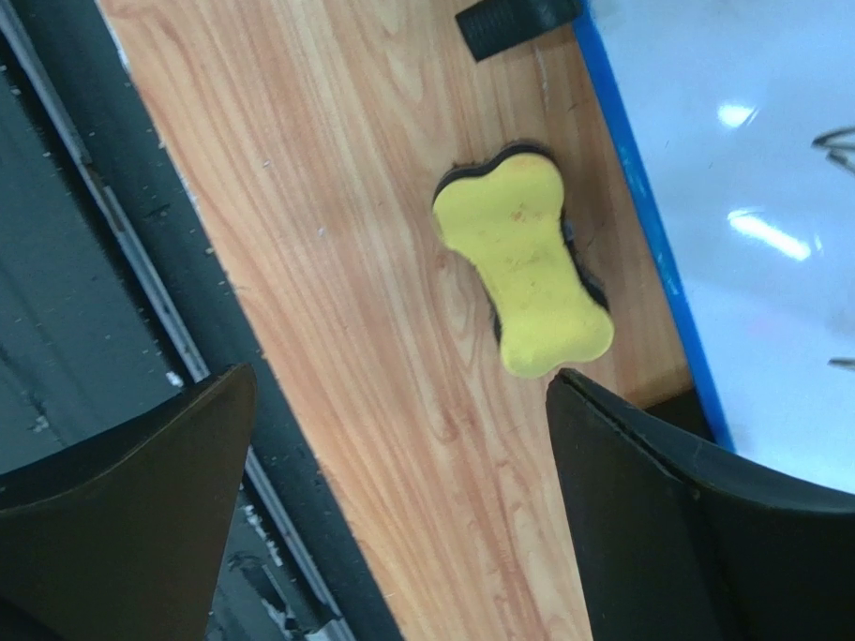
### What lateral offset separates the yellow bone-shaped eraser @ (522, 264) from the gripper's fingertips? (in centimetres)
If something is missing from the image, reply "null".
right: 3.8 cm

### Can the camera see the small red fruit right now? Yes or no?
no

